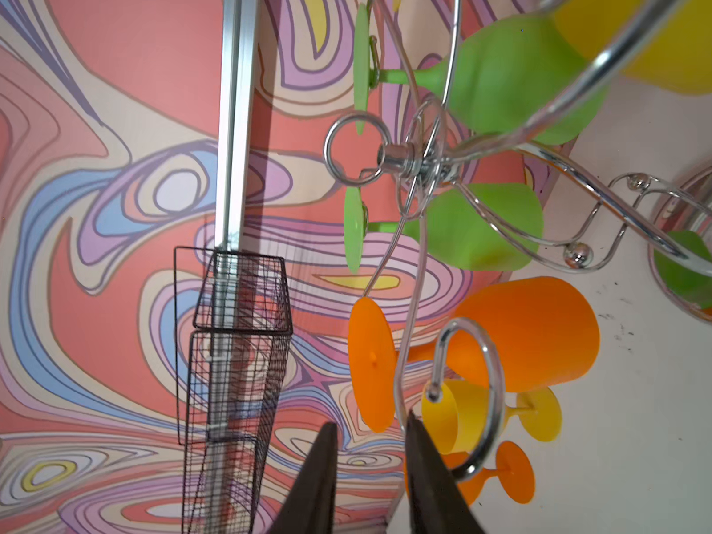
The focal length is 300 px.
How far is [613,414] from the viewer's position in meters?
0.331

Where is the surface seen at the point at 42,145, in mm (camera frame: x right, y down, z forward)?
(-355, -130, 352)

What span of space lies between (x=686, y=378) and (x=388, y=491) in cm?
76.1

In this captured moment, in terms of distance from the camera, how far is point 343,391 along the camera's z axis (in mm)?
622

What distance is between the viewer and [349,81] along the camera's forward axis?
0.371m

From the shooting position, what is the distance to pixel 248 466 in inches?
25.89

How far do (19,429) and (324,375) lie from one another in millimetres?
516

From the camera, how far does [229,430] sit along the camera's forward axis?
22.10 inches

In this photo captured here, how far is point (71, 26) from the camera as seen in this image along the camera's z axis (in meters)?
0.308

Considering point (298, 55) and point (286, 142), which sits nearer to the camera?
point (298, 55)

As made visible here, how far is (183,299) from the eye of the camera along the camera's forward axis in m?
0.469

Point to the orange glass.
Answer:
(529, 337)

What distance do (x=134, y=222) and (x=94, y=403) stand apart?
1.110 feet

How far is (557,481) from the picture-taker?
38.6 centimetres

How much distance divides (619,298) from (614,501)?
211mm

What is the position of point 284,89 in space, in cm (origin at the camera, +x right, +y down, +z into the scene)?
(-8.6, -20.0, 36.3)

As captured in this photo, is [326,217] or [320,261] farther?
[320,261]

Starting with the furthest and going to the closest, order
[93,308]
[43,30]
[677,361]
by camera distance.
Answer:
1. [93,308]
2. [43,30]
3. [677,361]
